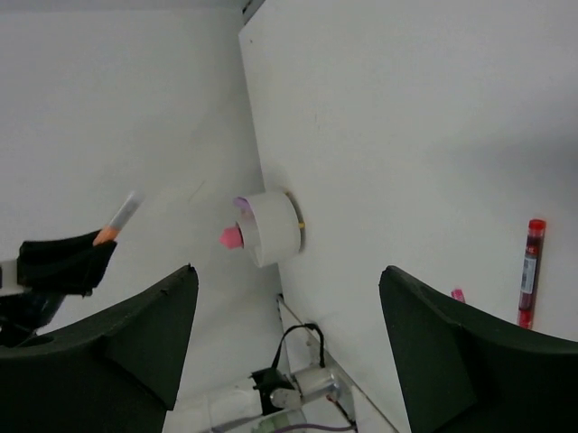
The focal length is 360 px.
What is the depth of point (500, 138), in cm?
27.3
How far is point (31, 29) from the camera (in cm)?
73.7
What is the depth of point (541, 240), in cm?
25.9
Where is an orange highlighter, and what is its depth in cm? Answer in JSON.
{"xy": [111, 230], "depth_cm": 52.2}
